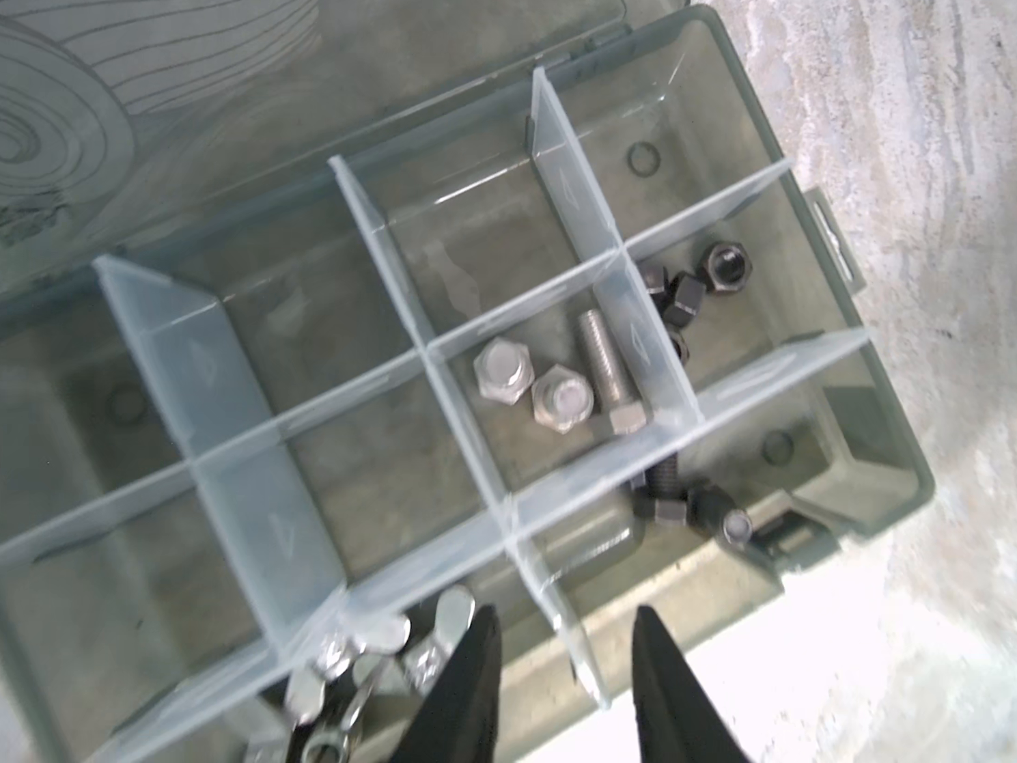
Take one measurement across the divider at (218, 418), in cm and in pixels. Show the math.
Real size ≈ 12.1 cm
Endpoints: (150, 270), (311, 617)
Apparent size = √((311 - 150)² + (617 - 270)²) = 383 px
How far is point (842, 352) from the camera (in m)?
0.163
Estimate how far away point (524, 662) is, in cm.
19.8
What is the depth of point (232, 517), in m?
0.139
